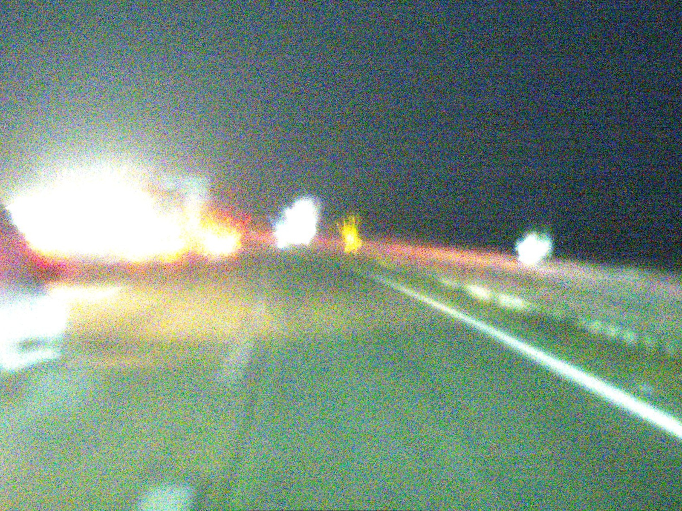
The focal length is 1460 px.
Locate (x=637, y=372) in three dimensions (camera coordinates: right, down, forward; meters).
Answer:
(3.14, 1.23, 15.53)

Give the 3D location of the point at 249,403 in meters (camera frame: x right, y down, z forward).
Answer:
(-0.78, 1.25, 12.44)

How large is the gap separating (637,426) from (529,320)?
12632 millimetres

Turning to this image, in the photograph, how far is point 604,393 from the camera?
14.1 meters

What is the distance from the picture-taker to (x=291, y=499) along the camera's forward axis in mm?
8111

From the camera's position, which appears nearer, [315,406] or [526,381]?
[315,406]

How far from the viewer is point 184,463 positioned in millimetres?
9331

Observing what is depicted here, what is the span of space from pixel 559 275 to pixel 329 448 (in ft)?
49.3

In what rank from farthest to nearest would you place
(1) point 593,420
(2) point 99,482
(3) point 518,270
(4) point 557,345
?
(3) point 518,270 > (4) point 557,345 > (1) point 593,420 > (2) point 99,482

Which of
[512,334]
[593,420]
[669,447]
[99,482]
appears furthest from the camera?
[512,334]

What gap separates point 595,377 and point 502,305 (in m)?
13.5

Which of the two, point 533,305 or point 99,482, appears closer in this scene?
point 99,482

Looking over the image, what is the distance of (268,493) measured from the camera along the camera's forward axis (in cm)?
834

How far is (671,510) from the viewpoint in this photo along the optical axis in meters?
8.09

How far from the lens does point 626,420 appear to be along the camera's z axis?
11850 millimetres

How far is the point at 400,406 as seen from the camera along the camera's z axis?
12.4 metres

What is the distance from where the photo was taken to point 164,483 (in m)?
8.51

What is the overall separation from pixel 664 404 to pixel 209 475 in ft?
16.7

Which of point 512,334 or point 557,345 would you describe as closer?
point 557,345

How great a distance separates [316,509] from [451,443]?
8.38 feet

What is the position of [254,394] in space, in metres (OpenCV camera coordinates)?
(-0.78, 1.25, 13.15)

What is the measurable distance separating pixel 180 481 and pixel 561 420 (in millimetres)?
3977

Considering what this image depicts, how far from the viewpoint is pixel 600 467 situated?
9.47m
